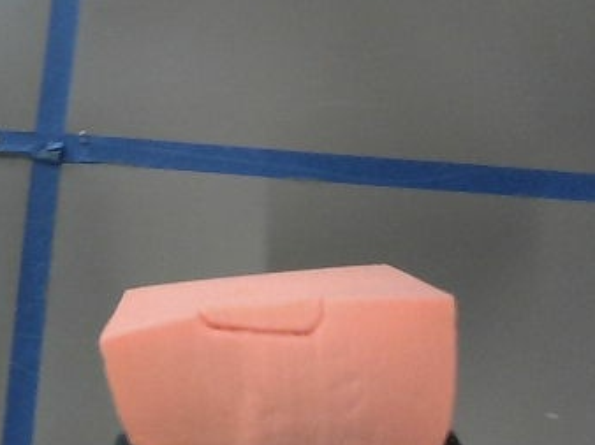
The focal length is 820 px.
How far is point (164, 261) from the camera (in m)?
0.275
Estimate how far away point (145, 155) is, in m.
0.280
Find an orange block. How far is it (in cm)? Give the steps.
Pixel: (284, 400)
Edges: (127, 434), (446, 434)
Size in the image = 446 − 127 = 319 px
Real size ≈ 5.4 cm
Distance from the camera = focal length × real size ÷ size in the image = 820 × 5.4 ÷ 319 = 13.9 cm
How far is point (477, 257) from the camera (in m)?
0.276
